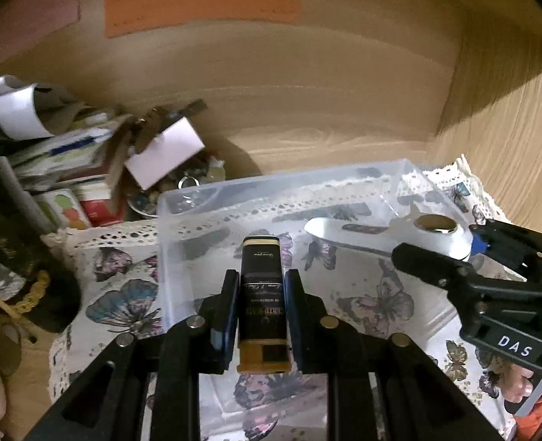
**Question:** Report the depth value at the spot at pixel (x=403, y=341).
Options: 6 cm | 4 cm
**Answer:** 6 cm

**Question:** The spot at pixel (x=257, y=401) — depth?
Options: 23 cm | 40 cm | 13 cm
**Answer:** 13 cm

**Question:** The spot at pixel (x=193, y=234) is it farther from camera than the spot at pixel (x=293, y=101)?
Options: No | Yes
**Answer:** No

